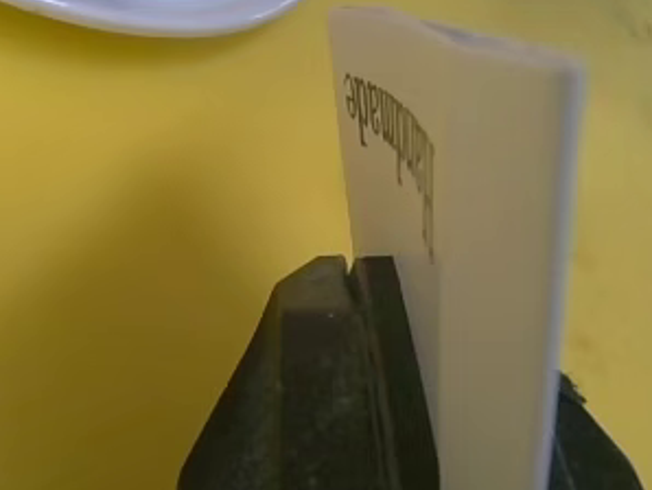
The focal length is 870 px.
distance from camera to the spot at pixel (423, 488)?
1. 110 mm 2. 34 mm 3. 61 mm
3. 61 mm
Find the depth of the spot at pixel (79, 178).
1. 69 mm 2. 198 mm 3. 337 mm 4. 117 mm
4. 117 mm
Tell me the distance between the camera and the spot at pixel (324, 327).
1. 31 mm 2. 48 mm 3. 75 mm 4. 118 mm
3. 75 mm
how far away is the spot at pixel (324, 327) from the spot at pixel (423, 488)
19 mm.
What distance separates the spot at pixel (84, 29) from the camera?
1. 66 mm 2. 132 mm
2. 132 mm
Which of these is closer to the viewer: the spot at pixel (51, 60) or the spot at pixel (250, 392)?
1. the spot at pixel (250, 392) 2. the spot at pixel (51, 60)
1. the spot at pixel (250, 392)
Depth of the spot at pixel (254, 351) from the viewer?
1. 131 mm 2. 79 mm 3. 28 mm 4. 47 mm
2. 79 mm
